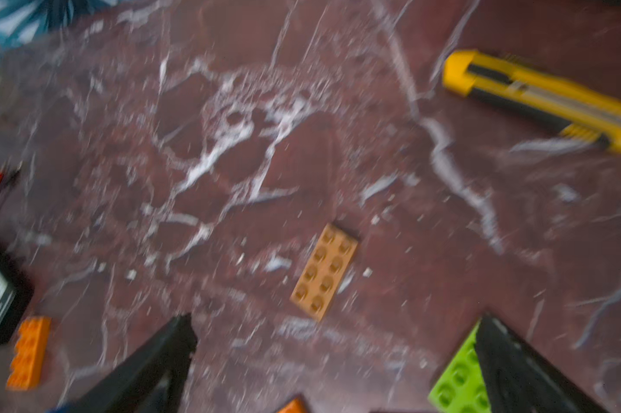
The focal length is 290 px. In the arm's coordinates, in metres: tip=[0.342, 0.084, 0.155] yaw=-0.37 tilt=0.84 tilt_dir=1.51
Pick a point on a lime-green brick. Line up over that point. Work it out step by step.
Lime-green brick: at (459, 384)
Spot straight below the gripper: (395, 296)
Gap right in the picture: about 0.039 m
Gap up in the picture: about -0.048 m
Picture right, in the arm's axes = (cos(yaw), sin(yaw)) = (cos(-0.37), sin(-0.37)) = (0.932, -0.362)
Picture up, in the arm's axes = (-sin(yaw), cos(yaw)) = (0.362, 0.932)
Move = gap right * picture right + gap up * picture up = 0.039 * (0.932, -0.362) + (-0.048) * (0.362, 0.932) = (0.019, -0.059) m
Goal = tip + move = (0.342, 0.084) + (0.019, -0.059) = (0.361, 0.025) m
Distance to move = sqrt(0.019^2 + (-0.059)^2) = 0.062 m
Lined up before moving (within 0.02 m)? 0.062 >= 0.02, so no
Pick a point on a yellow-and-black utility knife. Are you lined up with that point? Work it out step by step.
Yellow-and-black utility knife: at (553, 102)
Spot straight below the gripper: (395, 296)
Gap right in the picture: about 0.122 m
Gap up in the picture: about 0.123 m
Picture right, in the arm's axes = (cos(yaw), sin(yaw)) = (cos(-0.37), sin(-0.37)) = (0.932, -0.362)
Picture up, in the arm's axes = (-sin(yaw), cos(yaw)) = (0.362, 0.932)
Move = gap right * picture right + gap up * picture up = 0.122 * (0.932, -0.362) + 0.123 * (0.362, 0.932) = (0.158, 0.070) m
Goal = tip + move = (0.342, 0.084) + (0.158, 0.070) = (0.500, 0.154) m
Distance to move = sqrt(0.158^2 + 0.070^2) = 0.173 m
Lined up (within 0.02 m)? 0.173 >= 0.02, so no
